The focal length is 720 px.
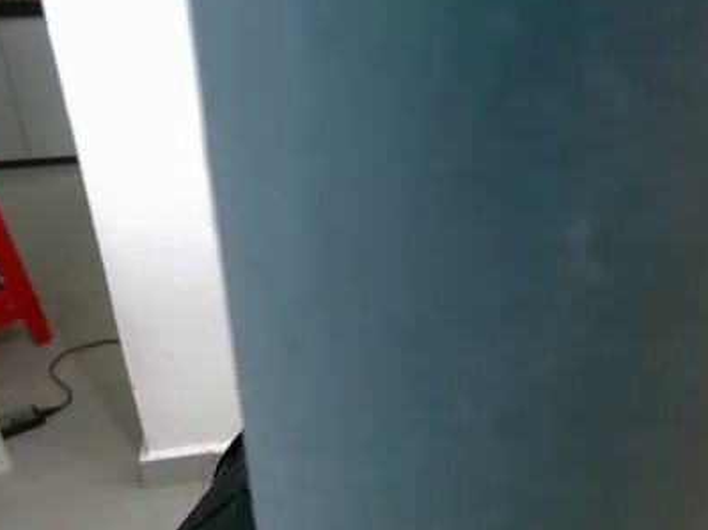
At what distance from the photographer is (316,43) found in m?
0.046

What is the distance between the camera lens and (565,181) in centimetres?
4.3

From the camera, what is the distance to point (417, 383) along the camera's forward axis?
1.95 inches

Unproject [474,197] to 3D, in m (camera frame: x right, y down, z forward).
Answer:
(0.008, -0.004, 0.044)

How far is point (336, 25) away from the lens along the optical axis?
0.146 ft

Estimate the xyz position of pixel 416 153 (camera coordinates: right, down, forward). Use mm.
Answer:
(4, -7, 45)

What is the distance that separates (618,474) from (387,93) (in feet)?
0.100

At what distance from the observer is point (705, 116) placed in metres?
0.041

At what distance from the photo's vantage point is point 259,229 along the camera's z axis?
0.053 meters

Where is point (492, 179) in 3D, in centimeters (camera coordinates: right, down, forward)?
(0.8, -0.5, 4.4)

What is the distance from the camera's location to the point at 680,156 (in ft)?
0.135

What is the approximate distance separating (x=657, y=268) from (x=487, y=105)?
0.048 feet

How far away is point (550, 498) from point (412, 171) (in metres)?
0.026

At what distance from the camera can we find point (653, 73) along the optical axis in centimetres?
4.0

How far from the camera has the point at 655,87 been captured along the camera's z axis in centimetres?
4.0

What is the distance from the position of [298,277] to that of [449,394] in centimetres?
1.4
